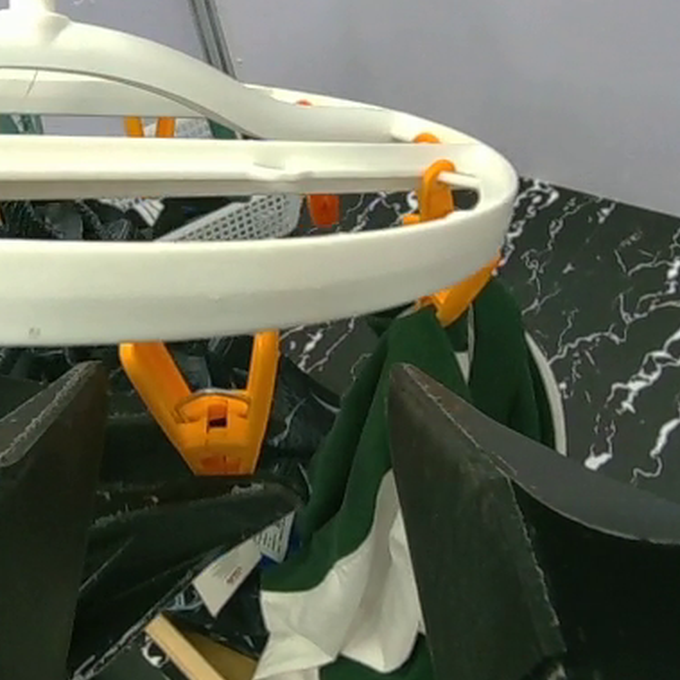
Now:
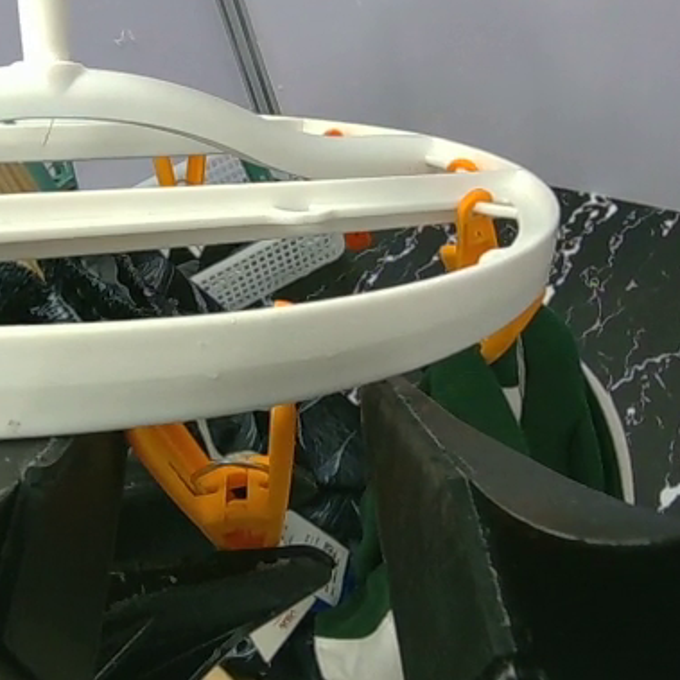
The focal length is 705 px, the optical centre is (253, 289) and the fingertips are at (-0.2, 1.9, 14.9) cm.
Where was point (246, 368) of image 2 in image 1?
[242, 293]
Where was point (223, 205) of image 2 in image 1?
[206, 159]
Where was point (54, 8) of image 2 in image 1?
out of view
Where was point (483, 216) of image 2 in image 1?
[445, 185]
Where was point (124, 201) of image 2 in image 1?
[122, 149]
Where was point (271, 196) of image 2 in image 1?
[251, 154]
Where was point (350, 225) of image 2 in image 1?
[323, 186]
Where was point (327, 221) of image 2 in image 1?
[302, 180]
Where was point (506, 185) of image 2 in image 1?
[468, 158]
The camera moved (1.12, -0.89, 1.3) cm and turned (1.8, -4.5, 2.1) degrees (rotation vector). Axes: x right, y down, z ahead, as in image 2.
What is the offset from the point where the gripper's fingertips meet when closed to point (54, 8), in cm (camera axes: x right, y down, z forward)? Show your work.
In image 1: out of view, so can't triangulate
Depth by eye ≈ 23.5 cm
Right of the camera = (x - centre x) · depth / focal length = (54 - 253) · 23.5 / 705 = -6.6 cm
Down from the camera = (y - centre y) · depth / focal length = (8 - 289) · 23.5 / 705 = -9.4 cm
Offset = (right, down, depth) - fingertips = (-6.6, -9.4, 23.5) - (-0.2, 1.9, 14.9) = (-6.4, -11.3, 8.6) cm
If I closed now, would that point be between the fingertips? no
